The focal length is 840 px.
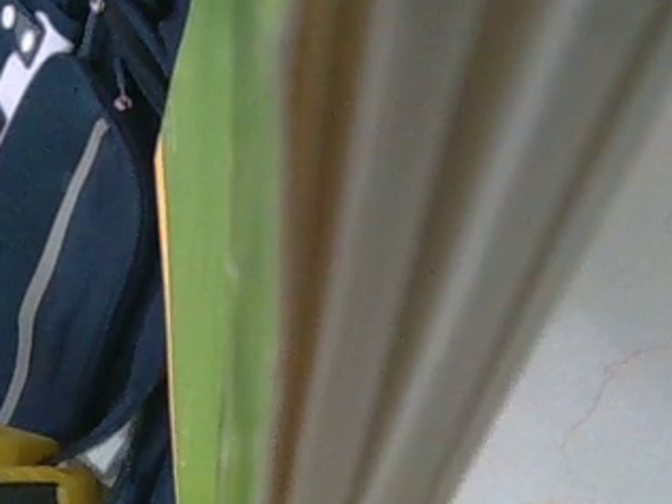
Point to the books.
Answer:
(458, 66)

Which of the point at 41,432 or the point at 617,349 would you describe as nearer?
the point at 617,349

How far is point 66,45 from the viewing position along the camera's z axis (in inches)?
16.98

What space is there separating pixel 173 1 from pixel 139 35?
2.4 cm

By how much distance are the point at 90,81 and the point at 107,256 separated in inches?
3.69

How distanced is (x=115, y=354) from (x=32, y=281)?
0.273ft

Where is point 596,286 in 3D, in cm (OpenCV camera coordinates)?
(7.5, 1.0, 25.4)

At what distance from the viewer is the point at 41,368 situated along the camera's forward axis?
0.41 meters

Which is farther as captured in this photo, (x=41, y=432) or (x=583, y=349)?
(x=41, y=432)

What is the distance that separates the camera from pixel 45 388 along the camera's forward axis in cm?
39.8

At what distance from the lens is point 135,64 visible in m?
0.38

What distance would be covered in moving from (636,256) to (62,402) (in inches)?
10.33

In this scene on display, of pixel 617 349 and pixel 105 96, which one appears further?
pixel 105 96

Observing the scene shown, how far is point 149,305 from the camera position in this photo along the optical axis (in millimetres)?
355

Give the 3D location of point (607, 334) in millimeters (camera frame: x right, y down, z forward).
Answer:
(77, 24, 250)

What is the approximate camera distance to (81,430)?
1.250 ft

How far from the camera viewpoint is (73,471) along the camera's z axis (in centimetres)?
34.0

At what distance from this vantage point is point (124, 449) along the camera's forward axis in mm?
338

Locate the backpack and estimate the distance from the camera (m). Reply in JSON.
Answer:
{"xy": [13, 237], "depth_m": 0.445}
